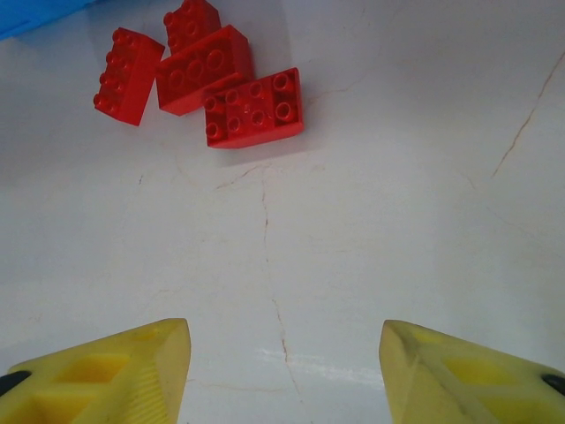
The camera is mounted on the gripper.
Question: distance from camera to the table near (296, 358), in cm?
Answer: The camera is 20.1cm from the table near (296, 358).

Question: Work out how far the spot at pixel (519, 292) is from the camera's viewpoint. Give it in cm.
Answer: 15.1cm or so.

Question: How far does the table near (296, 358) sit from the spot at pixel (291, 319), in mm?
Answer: I'd say 22mm.

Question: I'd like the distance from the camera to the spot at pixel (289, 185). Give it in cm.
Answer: Its depth is about 20.6cm.

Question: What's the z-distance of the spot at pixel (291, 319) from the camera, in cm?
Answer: The depth is 20.3cm.

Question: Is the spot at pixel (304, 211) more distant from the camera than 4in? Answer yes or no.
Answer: yes

